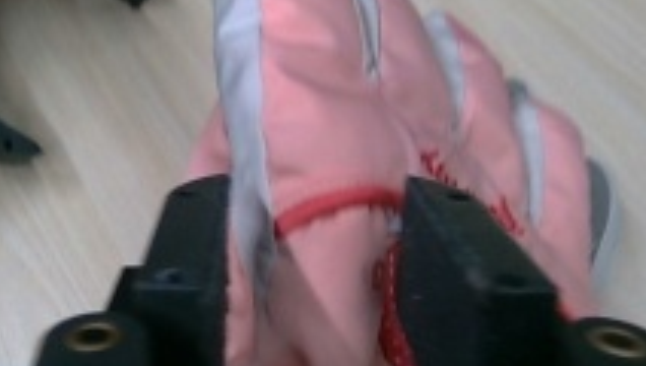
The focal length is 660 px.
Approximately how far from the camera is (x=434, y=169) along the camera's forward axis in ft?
0.400

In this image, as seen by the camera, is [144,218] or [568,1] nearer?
[144,218]

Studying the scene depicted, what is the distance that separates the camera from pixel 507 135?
0.533 ft

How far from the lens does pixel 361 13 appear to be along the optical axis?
0.136 meters

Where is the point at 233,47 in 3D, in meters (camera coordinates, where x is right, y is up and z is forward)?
(-0.016, 0.024, 0.114)

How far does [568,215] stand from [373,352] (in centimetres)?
8.7

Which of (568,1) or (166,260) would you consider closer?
(166,260)

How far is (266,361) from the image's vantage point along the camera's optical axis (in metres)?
0.095

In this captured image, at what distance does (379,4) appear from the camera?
14.6 cm

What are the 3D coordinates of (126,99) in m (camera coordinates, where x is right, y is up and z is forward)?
(-0.075, 0.032, 0.247)

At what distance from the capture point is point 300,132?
0.316 feet

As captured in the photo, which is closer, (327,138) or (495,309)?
(495,309)

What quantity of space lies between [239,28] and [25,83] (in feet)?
0.565

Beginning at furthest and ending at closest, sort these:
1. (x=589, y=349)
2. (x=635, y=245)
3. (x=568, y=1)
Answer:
(x=568, y=1) > (x=635, y=245) > (x=589, y=349)

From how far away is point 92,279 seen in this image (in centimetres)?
21.4

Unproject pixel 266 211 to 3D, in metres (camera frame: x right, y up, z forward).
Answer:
(-0.008, -0.004, 0.094)

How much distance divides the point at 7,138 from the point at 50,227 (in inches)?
1.33

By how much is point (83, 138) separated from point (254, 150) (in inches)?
6.42

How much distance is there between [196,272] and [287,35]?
5.2cm

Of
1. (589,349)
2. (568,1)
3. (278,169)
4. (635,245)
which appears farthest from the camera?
(568,1)

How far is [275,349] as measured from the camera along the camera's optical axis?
0.095 metres

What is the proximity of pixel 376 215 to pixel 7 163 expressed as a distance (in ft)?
0.604

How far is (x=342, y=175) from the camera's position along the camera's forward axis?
9.4 centimetres
